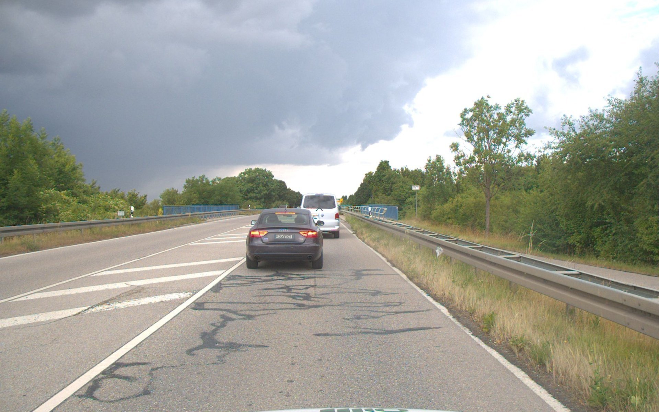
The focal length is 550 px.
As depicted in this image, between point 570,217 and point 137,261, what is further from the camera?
point 570,217

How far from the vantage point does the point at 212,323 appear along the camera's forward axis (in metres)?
7.27

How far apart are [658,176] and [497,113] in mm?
11640

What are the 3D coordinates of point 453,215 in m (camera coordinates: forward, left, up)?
(34.47, -7.39, -0.73)

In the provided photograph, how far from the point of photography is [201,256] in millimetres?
16230

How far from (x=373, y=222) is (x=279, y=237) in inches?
630

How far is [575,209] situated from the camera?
1758cm

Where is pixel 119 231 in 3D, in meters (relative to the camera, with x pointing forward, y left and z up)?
(25.67, 9.97, -1.28)

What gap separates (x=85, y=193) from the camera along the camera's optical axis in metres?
33.9

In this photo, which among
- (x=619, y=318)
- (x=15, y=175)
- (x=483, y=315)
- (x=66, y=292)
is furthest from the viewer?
(x=15, y=175)

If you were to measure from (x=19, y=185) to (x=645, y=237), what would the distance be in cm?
2308

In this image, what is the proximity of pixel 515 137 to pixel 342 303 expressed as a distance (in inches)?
723

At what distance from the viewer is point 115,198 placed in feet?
122

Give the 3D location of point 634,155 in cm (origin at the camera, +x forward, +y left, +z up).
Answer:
(1455, -786, 118)

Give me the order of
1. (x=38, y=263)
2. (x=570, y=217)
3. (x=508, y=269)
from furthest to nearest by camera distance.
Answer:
(x=570, y=217) > (x=38, y=263) > (x=508, y=269)

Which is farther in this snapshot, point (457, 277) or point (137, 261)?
point (137, 261)

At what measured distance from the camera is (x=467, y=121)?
2647 cm

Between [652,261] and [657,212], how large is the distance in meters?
1.23

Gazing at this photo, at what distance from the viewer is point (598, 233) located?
665 inches

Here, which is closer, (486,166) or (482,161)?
(486,166)

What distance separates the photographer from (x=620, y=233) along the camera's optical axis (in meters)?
14.9

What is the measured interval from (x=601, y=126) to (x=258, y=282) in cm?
1051

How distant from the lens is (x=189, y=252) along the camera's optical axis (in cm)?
1750
